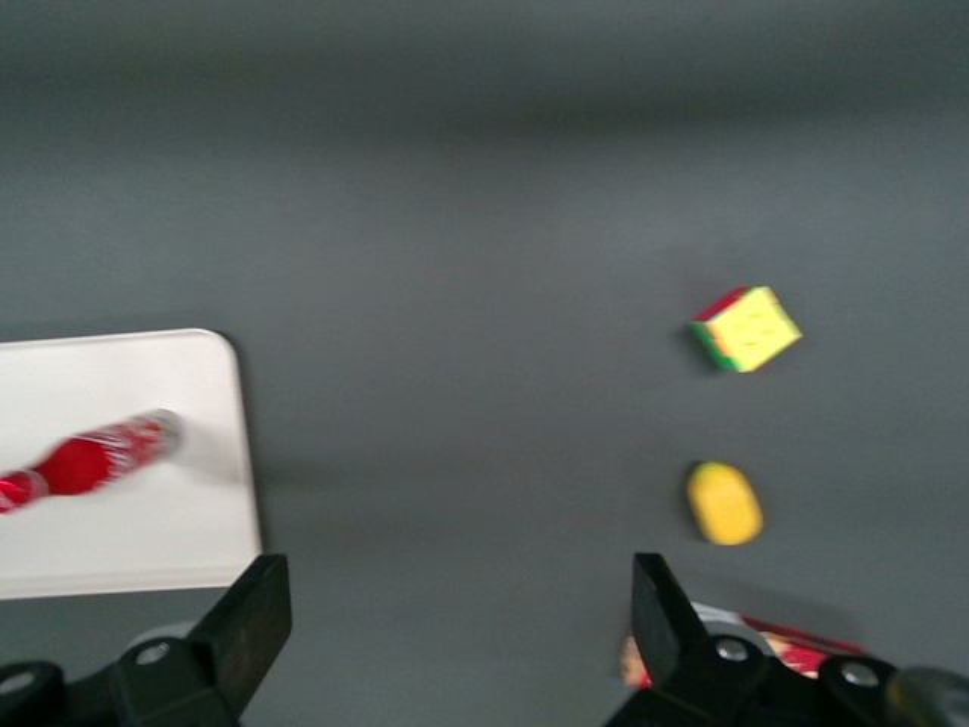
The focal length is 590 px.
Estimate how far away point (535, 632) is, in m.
0.606
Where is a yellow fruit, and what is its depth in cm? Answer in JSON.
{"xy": [724, 503], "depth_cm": 53.9}
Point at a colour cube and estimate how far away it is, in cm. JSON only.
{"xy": [745, 327], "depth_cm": 51.4}
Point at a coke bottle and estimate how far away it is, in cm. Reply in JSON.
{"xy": [90, 455], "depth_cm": 47.4}
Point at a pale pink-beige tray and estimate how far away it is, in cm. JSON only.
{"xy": [152, 530], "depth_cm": 60.5}
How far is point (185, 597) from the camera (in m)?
0.612
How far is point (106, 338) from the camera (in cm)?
58.7
